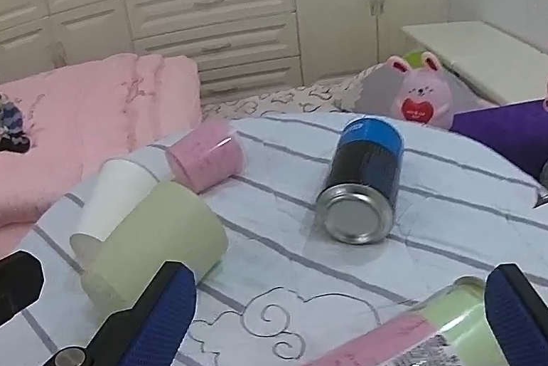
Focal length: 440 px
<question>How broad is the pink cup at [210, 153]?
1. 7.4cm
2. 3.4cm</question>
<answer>1. 7.4cm</answer>
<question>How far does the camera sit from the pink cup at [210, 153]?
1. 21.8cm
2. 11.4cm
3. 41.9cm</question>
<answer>3. 41.9cm</answer>
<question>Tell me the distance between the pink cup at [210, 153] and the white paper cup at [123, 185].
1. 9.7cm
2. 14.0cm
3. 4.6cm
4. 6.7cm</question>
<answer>1. 9.7cm</answer>
